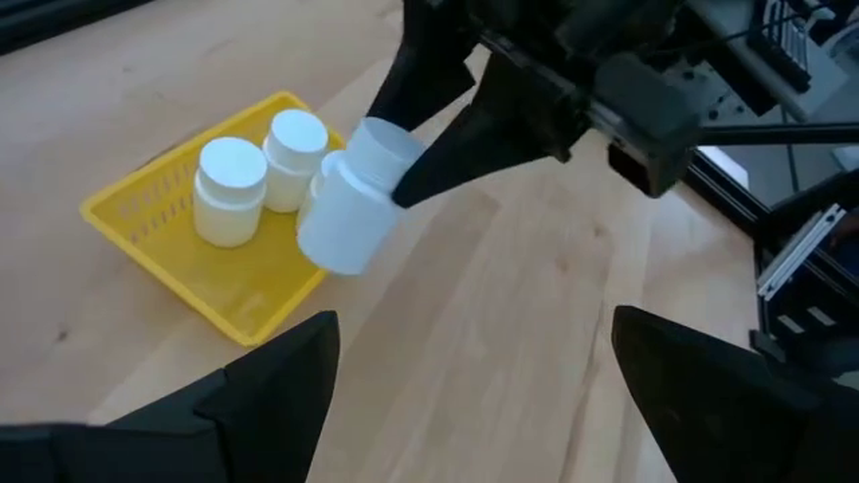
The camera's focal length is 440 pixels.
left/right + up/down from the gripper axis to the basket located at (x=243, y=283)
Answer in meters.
left 0.138, down 0.067

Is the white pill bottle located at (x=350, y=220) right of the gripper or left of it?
left

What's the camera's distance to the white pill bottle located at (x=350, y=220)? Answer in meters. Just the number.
0.206

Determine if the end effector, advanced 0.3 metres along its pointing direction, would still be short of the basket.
No.

